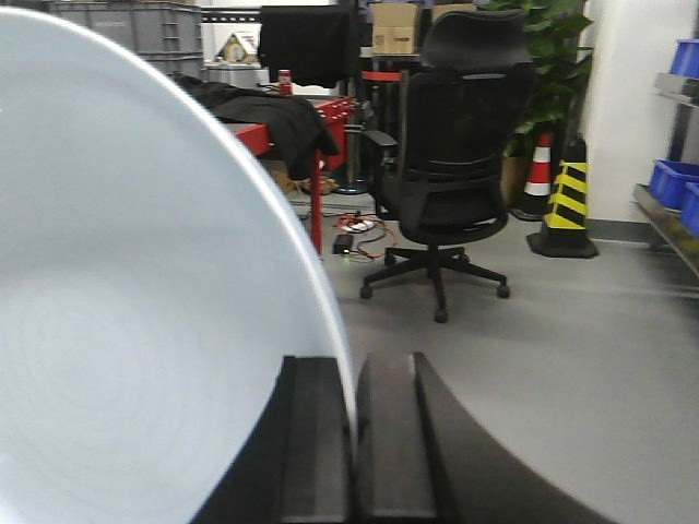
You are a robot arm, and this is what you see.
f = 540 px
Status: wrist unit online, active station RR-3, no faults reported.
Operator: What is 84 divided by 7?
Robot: 84 divided by 7 is 12.
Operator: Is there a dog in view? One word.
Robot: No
Operator: What distance is the plate at (142,305) from the camera at, in centimetres? Round it.
Robot: Approximately 15 cm
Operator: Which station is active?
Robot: Station RR-3
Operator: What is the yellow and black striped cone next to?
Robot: It is next to a red and white cone.
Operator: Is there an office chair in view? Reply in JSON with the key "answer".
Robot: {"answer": "yes"}
Operator: what is distance between the spot at (553,359) and the plate at (142,305)
Report lengths in centimetres. Round it.
Robot: Approximately 195 cm
